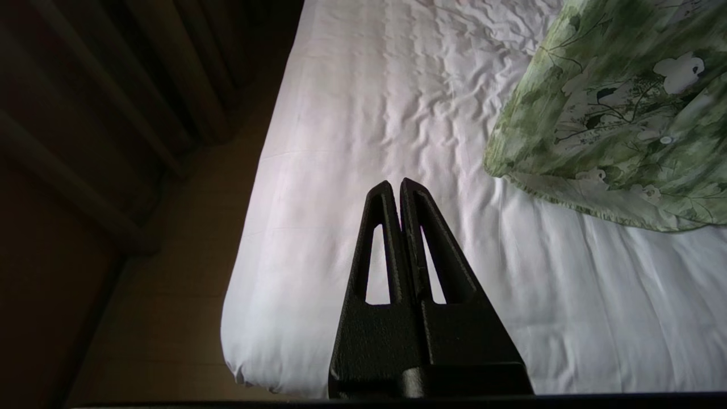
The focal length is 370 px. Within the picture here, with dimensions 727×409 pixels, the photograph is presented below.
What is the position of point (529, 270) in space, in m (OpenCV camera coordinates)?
(0.241, 0.088, 0.527)

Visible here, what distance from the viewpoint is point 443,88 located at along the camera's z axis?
748mm

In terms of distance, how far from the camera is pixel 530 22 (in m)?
0.848

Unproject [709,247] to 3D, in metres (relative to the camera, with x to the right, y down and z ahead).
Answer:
(0.504, 0.055, 0.525)

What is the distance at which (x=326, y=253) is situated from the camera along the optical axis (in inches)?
21.80

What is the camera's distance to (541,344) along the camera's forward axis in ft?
1.564

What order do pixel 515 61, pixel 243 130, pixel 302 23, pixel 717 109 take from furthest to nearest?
pixel 243 130, pixel 302 23, pixel 515 61, pixel 717 109

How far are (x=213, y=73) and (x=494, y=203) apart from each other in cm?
136.0

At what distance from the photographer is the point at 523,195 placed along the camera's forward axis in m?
0.595

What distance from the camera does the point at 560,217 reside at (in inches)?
22.32

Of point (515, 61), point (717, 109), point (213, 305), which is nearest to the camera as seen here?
point (717, 109)

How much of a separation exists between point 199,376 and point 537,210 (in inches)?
42.34

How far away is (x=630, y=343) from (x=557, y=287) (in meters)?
0.107

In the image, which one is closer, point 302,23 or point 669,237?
point 669,237

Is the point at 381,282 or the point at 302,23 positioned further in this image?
the point at 302,23

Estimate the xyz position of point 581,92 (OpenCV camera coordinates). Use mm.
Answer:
(249, -134, 413)

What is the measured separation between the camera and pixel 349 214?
23.25 inches

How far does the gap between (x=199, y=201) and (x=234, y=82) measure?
0.600 metres

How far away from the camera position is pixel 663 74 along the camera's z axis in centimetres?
39.5

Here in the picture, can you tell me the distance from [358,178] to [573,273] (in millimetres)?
360

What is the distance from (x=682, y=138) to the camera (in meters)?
0.469

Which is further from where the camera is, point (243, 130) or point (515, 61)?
point (243, 130)

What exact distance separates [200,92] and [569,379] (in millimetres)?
1363
